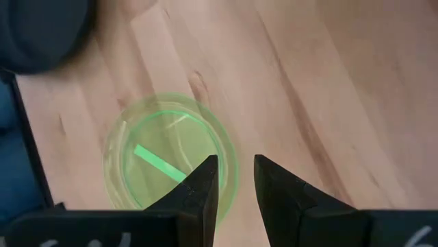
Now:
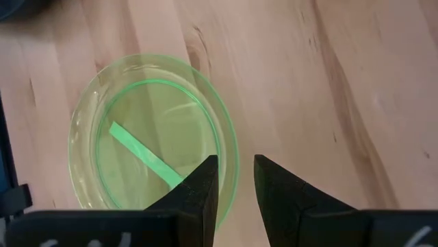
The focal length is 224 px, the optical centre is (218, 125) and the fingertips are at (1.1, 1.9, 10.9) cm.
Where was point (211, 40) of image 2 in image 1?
[208, 81]
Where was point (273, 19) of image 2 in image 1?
[250, 64]
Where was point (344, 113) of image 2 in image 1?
[302, 125]
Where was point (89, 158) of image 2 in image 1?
[120, 174]
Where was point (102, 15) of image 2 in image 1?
[121, 63]
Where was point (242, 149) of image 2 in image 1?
[239, 158]
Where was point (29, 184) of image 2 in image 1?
[65, 202]
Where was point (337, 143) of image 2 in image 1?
[300, 146]
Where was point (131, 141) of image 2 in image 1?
[153, 158]
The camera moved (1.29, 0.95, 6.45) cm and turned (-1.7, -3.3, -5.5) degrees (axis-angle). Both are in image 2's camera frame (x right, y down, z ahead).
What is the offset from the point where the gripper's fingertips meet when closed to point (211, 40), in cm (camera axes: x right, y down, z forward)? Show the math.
In image 1: (208, 81)
Lens distortion: small
Without the rotation = (208, 81) rotated by (1.7, 3.3, 5.5) degrees = (225, 74)
Shift in y = 74 - 40 = 34 px
Pixels from centre = 74 - 125 = -51 px
Depth = (focal length · move down - pixels from centre · move ahead) / shift = (224 · 0.95 - (-51) · 6.45) / 34 = (212.8 - (-328.95)) / 34 = 541.75 / 34 = 15.9 cm
Right of the camera = (x - centre x) · depth / focal length = (211 - 218) · 15.9 / 224 = -0.5 cm
Down from the camera = (y - centre y) · depth / focal length = (40 - 125) · 15.9 / 224 = -6.0 cm
Offset = (right, down, depth) - fingertips = (-0.5, -6.0, 15.9) - (1.1, 1.9, 10.9) = (-1.6, -7.9, 5.0) cm
Between the fingers? no
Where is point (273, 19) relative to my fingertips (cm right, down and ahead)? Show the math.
In image 1: (250, 64)
Lens distortion: small
Without the rotation = (250, 64) rotated by (1.7, 3.3, 5.5) degrees = (270, 60)
Shift in y = 60 - 19 = 41 px
Pixels from centre = 60 - 125 = -65 px
Depth = (focal length · move down - pixels from centre · move ahead) / shift = (224 · 0.95 - (-65) · 6.45) / 41 = (212.8 - (-419.25)) / 41 = 632.05 / 41 = 15.4 cm
Right of the camera = (x - centre x) · depth / focal length = (273 - 218) · 15.4 / 224 = 3.8 cm
Down from the camera = (y - centre y) · depth / focal length = (19 - 125) · 15.4 / 224 = -7.3 cm
Offset = (right, down, depth) - fingertips = (3.8, -7.3, 15.4) - (1.1, 1.9, 10.9) = (2.7, -9.2, 4.5) cm
Between the fingers? no
